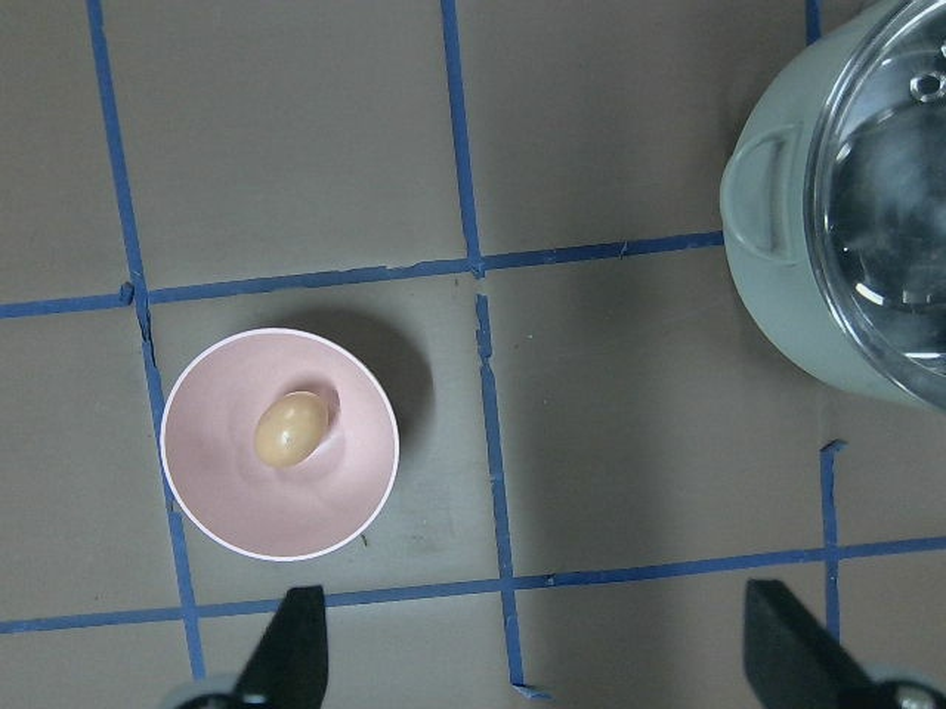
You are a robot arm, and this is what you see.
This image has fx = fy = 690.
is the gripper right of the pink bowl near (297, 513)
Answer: yes
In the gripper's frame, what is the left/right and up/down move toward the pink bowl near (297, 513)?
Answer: 0.137m to the left, 0.083m down
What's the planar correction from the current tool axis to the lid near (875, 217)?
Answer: 0.240m to the right, 0.114m up
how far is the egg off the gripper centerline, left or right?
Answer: 0.138m to the left
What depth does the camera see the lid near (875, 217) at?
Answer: 0.437m
